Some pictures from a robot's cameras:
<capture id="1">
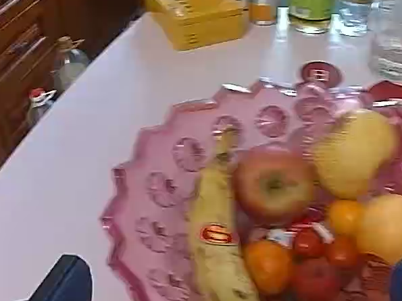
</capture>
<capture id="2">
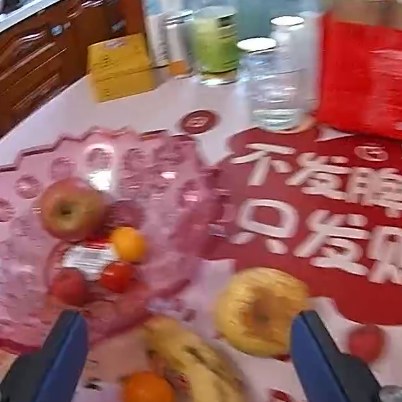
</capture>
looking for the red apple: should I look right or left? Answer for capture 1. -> right
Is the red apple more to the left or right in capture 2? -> left
